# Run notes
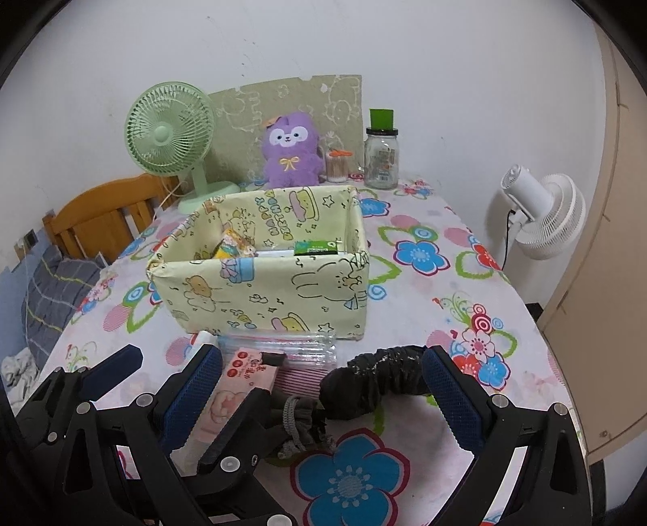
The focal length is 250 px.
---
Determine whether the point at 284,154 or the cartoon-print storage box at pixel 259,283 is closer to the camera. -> The closer one is the cartoon-print storage box at pixel 259,283.
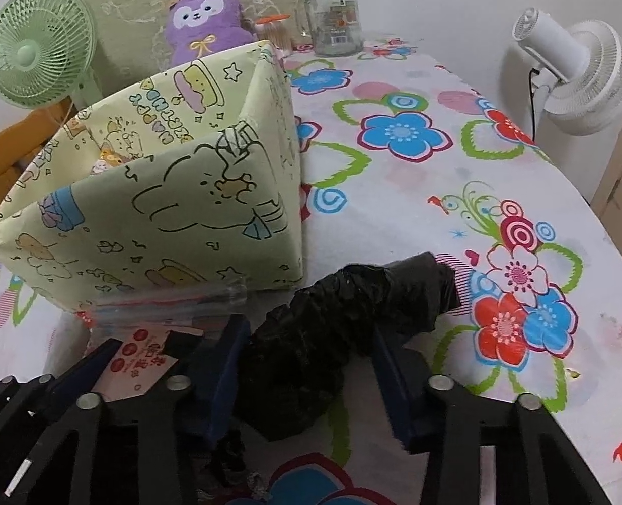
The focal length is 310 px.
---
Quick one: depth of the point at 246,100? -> Approximately 10.8 cm.
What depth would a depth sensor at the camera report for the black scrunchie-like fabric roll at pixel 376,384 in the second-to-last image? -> I'd say 16.1 cm.
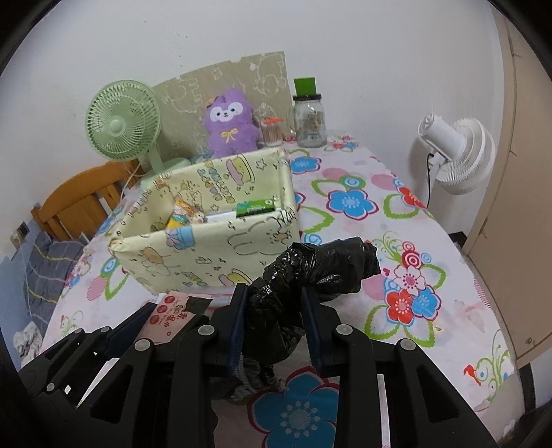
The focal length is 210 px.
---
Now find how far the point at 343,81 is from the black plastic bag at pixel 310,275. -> My estimate is 64.4 cm.
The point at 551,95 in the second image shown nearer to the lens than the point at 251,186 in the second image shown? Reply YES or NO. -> NO
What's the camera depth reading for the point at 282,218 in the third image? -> 15.6 cm, roughly.
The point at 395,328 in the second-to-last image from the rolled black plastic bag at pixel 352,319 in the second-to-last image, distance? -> ~1.7 cm
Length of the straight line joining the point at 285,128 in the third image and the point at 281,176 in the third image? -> Around 38.8 cm, point to point.
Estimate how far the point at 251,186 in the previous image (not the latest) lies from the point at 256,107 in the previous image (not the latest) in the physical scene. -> Roughly 3.0 cm.
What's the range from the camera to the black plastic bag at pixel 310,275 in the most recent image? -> It's 11.3 cm away.
